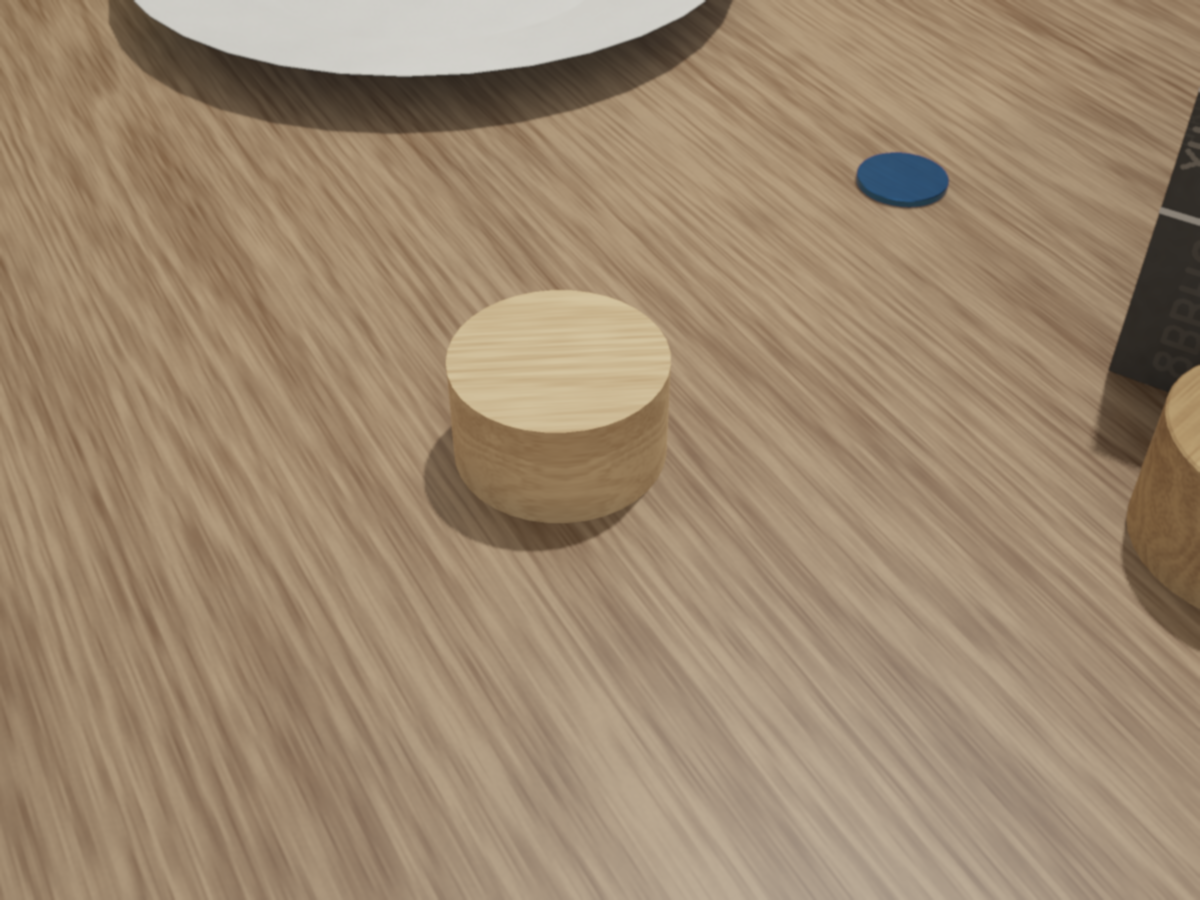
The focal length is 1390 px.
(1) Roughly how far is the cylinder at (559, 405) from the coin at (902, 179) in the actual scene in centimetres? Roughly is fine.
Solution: 13 centimetres
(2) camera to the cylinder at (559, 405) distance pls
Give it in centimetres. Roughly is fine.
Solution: 23 centimetres
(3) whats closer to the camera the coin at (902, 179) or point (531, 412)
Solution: Point (531, 412)
